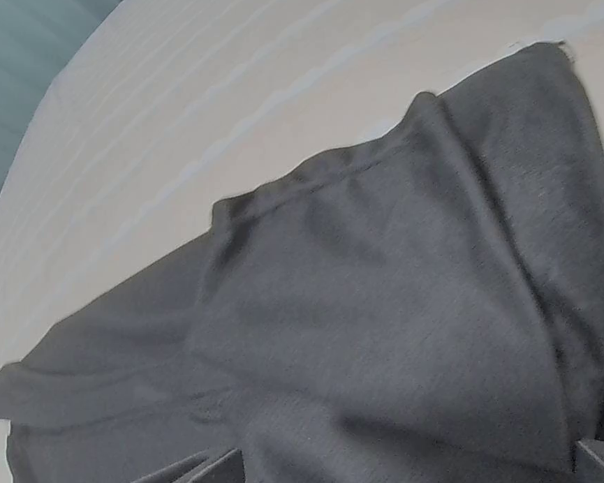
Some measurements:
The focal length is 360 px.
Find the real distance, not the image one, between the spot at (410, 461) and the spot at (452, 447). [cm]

About 1.5 centimetres.

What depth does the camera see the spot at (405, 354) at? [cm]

About 11.5 centimetres.

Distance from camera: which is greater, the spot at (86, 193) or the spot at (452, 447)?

The spot at (86, 193).

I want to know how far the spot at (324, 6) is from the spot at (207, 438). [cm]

About 30.6 centimetres.

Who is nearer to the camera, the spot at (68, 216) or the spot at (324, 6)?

The spot at (324, 6).

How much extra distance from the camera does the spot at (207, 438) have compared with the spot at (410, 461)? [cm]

About 6.1 centimetres.

